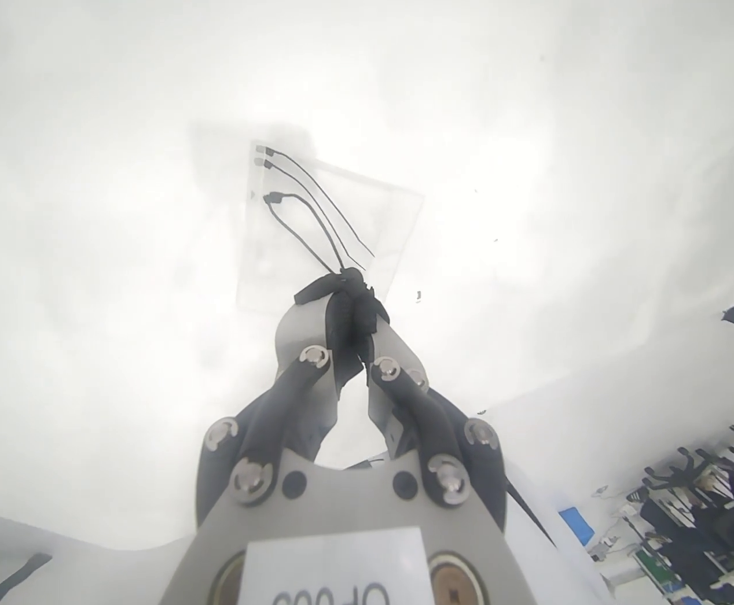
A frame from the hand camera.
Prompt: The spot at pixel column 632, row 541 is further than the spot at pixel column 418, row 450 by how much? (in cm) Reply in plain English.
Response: By about 431 cm.

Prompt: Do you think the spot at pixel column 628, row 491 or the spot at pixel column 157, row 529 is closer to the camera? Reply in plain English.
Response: Pretty sure it's the spot at pixel column 157, row 529.

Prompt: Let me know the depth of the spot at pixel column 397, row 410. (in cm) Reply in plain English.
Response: I'd say 8 cm.

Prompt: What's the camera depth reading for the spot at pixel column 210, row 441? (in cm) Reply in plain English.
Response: Approximately 7 cm.

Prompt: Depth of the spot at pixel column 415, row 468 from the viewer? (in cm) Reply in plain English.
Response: Around 7 cm.

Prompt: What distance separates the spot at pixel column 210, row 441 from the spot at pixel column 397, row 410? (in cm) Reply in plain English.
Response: Approximately 5 cm.

